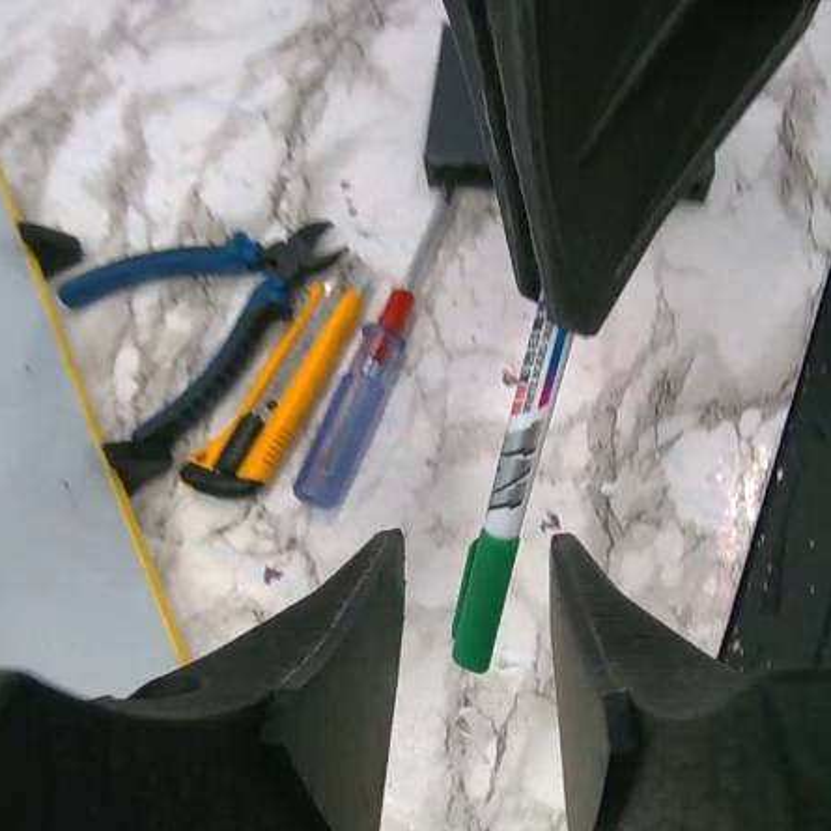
### how far is the marker near (493, 551) in front of gripper along the direction its pointing
(Unit: centimetres)
Approx. 2.1 cm.

### Gripper aimed at the marker near (493, 551), within 5 cm? Answer yes or no.
Yes.

### How far in front of the end effector tip, along its axis, is the orange utility knife near (236, 465)? (Unit: centimetres)
Approx. 14.0 cm.

### Which way is the orange utility knife near (236, 465) from the gripper, left or right?
Left.

